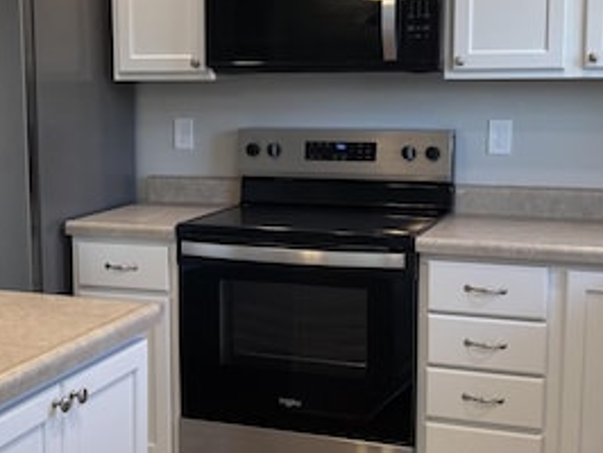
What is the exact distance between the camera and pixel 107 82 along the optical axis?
141 inches

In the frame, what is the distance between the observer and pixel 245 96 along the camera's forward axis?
3.72m

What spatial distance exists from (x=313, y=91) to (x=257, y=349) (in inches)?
38.6

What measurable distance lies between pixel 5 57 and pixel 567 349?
1.85 metres

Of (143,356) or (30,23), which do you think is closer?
(143,356)

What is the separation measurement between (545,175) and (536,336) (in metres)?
0.69

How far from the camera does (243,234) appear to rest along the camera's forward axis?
3.11m

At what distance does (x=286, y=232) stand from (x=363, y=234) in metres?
0.23

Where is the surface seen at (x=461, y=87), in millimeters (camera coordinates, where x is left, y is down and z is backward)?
(-523, -462, -3458)

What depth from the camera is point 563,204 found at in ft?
11.1

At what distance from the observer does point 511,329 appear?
117 inches

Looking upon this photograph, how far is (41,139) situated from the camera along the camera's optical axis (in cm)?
317

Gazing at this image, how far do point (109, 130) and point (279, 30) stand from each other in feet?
2.46

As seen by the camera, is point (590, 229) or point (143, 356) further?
point (590, 229)

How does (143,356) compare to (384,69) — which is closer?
(143,356)

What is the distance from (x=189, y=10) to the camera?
11.3ft

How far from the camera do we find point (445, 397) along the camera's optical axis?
3.05 metres

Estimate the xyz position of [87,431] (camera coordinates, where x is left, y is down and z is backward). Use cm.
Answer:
(39, 37, -187)

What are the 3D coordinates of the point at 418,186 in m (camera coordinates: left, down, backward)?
(-0.38, -0.13, -3.45)

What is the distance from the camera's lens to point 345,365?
3.09 metres

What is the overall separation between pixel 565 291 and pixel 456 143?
77cm
